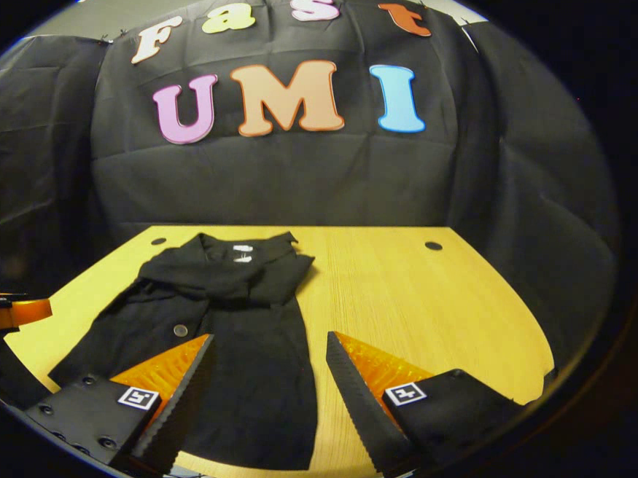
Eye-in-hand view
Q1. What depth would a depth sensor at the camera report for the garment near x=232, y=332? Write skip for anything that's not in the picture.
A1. 31.5 centimeters

